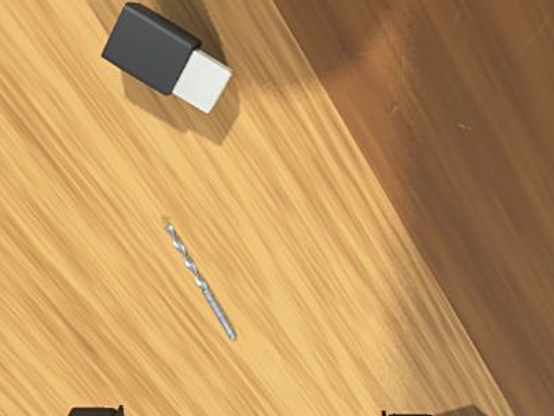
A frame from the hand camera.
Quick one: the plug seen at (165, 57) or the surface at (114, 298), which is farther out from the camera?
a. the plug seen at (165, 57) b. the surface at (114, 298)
b. the surface at (114, 298)
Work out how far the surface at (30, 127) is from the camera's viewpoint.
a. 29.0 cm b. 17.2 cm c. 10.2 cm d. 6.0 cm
b. 17.2 cm
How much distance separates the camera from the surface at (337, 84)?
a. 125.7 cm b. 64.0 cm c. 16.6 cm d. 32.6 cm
c. 16.6 cm
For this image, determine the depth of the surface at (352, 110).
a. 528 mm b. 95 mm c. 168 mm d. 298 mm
c. 168 mm
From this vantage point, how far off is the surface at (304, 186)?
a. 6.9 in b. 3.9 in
a. 6.9 in
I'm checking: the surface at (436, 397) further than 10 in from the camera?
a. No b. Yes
a. No
